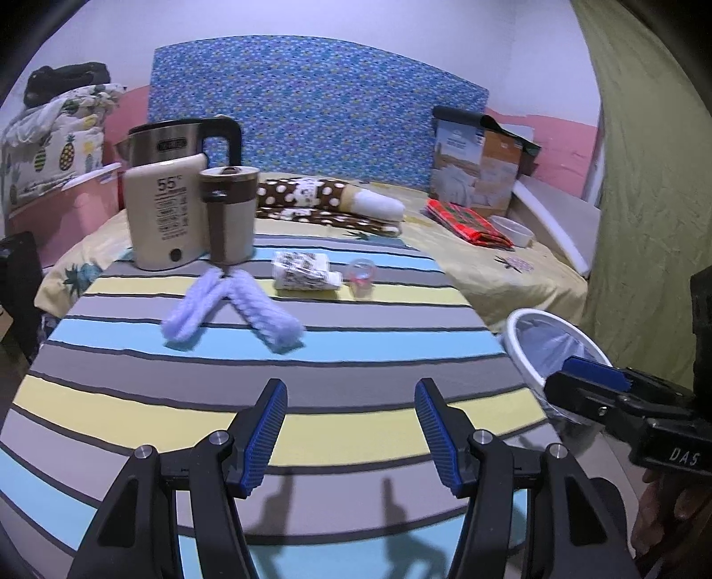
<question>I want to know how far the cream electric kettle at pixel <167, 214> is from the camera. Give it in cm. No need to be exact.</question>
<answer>It's 29cm away.</answer>
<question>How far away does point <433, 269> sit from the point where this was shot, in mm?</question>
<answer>It's about 467mm away.</answer>
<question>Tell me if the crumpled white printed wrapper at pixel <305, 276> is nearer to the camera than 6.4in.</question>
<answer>No.</answer>
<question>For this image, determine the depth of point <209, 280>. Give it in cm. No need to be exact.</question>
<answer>28cm.</answer>
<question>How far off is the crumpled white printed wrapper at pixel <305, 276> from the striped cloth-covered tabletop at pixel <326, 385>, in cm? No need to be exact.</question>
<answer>I get 14cm.</answer>
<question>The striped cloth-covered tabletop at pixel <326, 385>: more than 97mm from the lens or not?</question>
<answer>Yes.</answer>
